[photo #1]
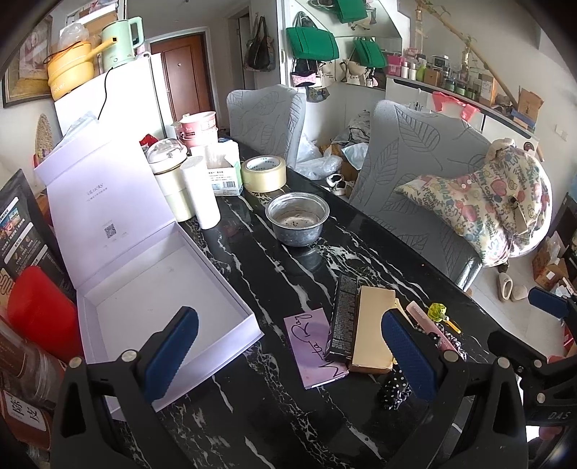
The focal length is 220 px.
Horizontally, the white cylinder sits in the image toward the left.
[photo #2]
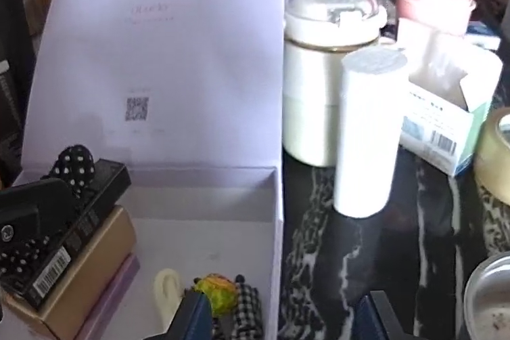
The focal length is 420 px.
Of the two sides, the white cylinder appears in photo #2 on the right.
